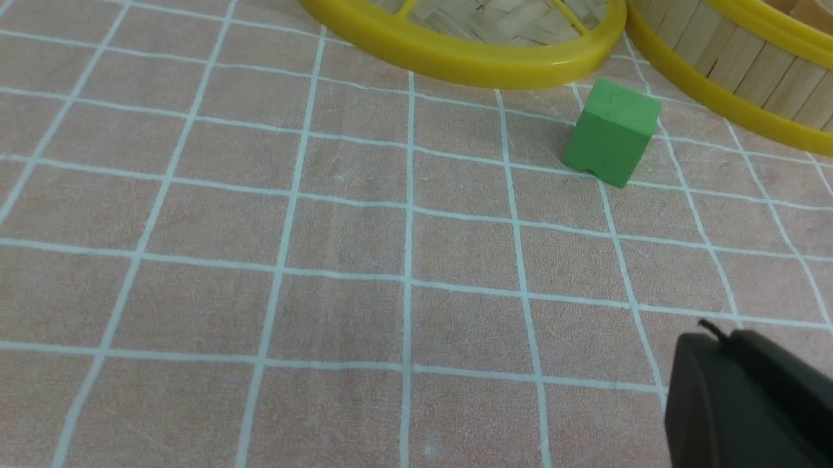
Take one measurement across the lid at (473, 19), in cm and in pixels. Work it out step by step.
Physical span ≈ 19.5 cm
Edge pixels: (318, 19), (624, 19)
Apparent span = 624 - 318 = 306 px
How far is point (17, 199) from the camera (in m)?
0.239
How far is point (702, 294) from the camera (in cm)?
29.2
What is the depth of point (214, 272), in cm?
23.8
